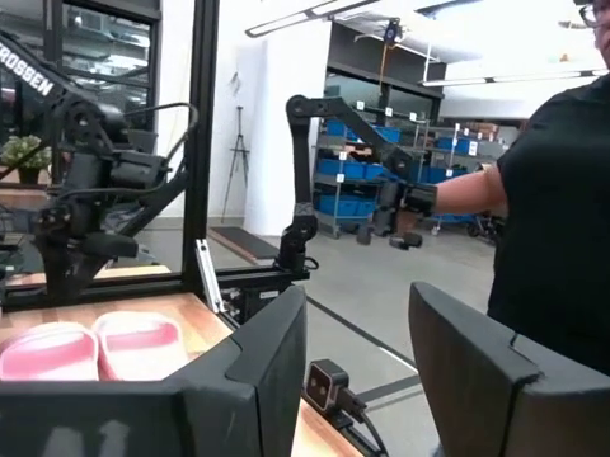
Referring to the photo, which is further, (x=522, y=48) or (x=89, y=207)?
(x=522, y=48)

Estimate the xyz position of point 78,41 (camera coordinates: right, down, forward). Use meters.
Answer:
(-2.469, -2.044, 4.587)

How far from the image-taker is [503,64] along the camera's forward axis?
17.825ft

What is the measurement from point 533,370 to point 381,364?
8.792 ft

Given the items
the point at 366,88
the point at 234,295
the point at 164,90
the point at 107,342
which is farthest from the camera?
the point at 366,88

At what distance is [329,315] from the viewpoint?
3.201 m

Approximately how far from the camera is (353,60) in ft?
18.560

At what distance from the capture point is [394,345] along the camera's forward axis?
276.2cm

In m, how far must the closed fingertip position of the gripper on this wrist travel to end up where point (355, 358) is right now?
2.641

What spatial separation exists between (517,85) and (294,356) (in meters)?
6.388

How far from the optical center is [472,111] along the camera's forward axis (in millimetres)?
5763

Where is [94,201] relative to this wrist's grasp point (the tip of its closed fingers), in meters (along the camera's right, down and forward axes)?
(-0.304, -0.058, 0.469)

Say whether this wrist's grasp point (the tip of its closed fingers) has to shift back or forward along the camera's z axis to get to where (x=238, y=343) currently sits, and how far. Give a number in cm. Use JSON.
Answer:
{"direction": "back", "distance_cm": 3.7}

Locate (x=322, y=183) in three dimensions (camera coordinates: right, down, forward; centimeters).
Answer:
(23.5, -59.9, 550.0)

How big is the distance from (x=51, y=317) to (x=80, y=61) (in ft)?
15.948

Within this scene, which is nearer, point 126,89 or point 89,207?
point 89,207

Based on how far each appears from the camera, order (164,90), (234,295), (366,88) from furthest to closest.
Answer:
(366,88) > (164,90) > (234,295)

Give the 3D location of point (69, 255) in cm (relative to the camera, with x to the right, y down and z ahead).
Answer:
(-32.7, 3.8, 58.4)

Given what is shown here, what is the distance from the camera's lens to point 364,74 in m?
5.699

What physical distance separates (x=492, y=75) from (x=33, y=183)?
5519 mm

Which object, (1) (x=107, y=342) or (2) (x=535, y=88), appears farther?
(2) (x=535, y=88)

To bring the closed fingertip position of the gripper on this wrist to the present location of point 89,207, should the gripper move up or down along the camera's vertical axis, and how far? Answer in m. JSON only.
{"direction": "up", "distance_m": 0.049}

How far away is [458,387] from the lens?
0.076 m

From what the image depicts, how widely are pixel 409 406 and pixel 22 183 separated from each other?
226.9 centimetres

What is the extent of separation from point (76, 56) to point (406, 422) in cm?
486.5

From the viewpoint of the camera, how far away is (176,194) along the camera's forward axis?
0.778 meters

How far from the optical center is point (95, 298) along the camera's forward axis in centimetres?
74.2
